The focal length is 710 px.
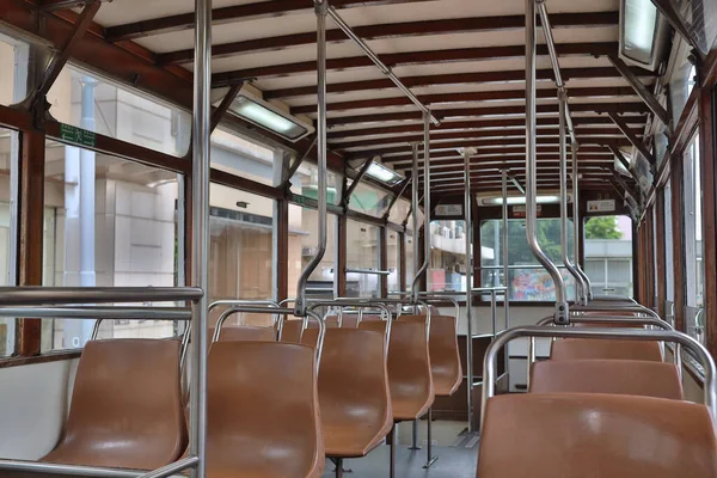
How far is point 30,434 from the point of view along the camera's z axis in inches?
131

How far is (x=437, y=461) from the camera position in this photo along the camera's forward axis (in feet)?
14.8

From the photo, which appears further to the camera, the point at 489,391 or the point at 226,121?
the point at 226,121

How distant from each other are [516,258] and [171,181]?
22.8ft

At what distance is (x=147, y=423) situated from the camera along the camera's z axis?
2.46 m

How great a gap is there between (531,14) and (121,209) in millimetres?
2766

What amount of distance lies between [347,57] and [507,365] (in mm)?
3313

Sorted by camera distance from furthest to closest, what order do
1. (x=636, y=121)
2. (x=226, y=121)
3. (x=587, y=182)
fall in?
1. (x=587, y=182)
2. (x=636, y=121)
3. (x=226, y=121)

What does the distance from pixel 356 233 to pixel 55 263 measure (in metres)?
4.69

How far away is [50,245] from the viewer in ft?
11.9

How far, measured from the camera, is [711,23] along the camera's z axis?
290cm

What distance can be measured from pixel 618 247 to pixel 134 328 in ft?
25.0

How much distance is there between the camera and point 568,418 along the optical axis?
55.2 inches

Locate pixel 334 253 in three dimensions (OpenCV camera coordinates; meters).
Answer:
(-0.26, 0.16, 7.46)

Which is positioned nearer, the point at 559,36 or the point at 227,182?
the point at 559,36

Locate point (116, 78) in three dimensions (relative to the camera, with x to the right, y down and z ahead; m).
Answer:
(-1.39, -0.92, 4.09)

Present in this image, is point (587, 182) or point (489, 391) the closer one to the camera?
point (489, 391)

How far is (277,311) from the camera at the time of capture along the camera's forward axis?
9.27 feet

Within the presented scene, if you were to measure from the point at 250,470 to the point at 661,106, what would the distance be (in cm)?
386

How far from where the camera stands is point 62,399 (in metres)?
3.55

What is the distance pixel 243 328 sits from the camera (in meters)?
3.53

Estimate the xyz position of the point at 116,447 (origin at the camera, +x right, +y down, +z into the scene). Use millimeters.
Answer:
(-837, 721, 2469)

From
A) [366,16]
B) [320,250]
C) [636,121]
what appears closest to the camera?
[320,250]
